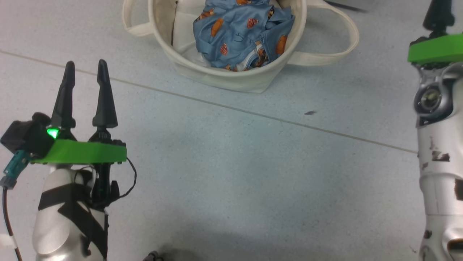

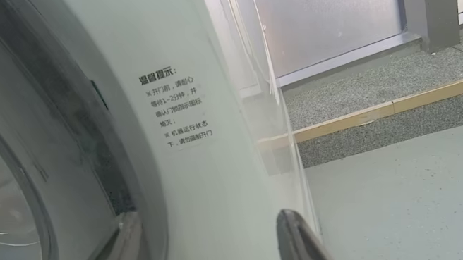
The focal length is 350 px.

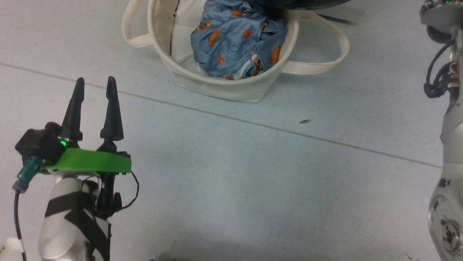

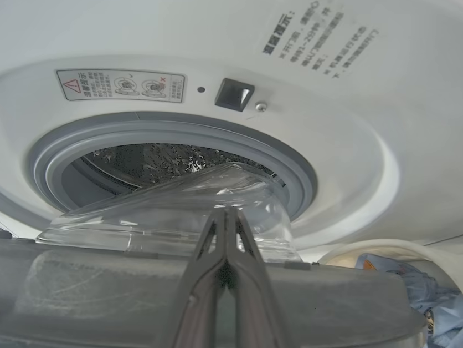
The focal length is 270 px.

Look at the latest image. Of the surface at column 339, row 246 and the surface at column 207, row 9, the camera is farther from the surface at column 339, row 246.
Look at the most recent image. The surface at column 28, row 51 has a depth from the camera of 13.3 centimetres.
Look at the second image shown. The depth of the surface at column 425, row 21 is 94.7 centimetres.
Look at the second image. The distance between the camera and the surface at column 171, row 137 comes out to 20.4 centimetres.
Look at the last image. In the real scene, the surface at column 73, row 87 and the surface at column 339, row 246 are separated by 37.8 centimetres, point to point.
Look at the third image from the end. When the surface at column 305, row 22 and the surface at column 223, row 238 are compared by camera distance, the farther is the surface at column 305, row 22.
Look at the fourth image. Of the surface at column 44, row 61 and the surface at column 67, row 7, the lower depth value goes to the surface at column 67, row 7.
